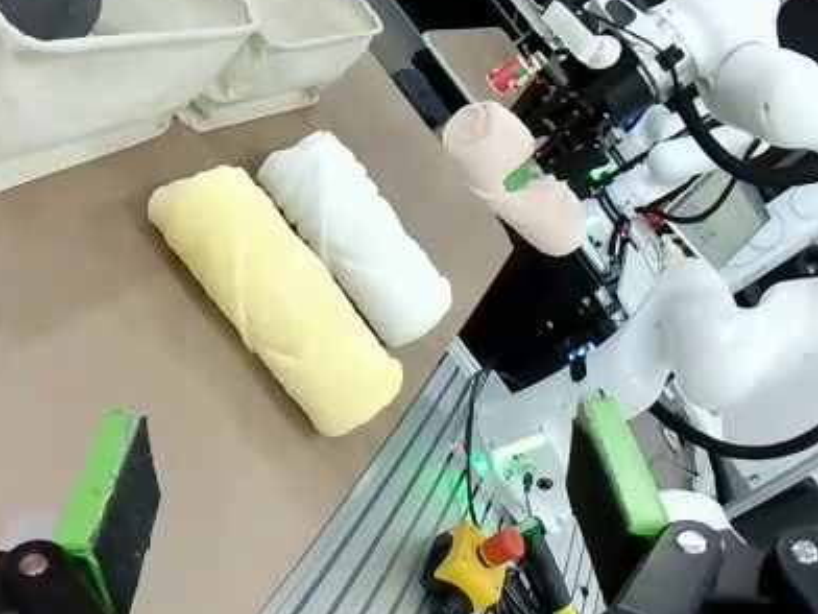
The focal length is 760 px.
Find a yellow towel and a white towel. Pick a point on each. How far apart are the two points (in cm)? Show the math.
Yellow towel: at (266, 280), depth ≈ 52.8 cm
White towel: at (314, 180), depth ≈ 66.7 cm
Offset in the image plane ≈ 8.1 cm
Depth offset = 66.7 - 52.8 = 13.9 cm
Straight-line distance = sqrt(offset in the image plane^2 + depth offset^2) = sqrt(8.1^2 + 13.9^2) = 16.1 cm
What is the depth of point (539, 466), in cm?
97.9
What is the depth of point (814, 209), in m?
3.638
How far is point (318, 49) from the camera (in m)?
0.727
